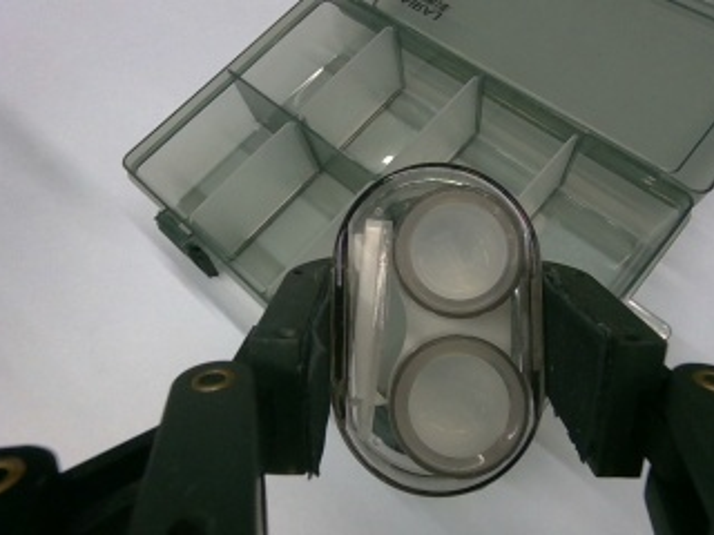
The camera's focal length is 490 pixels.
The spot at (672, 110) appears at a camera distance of 21.4 cm.
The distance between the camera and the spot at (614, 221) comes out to 20.8 cm.
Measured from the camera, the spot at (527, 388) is 8.0 cm away.
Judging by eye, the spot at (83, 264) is 25.3 cm from the camera.
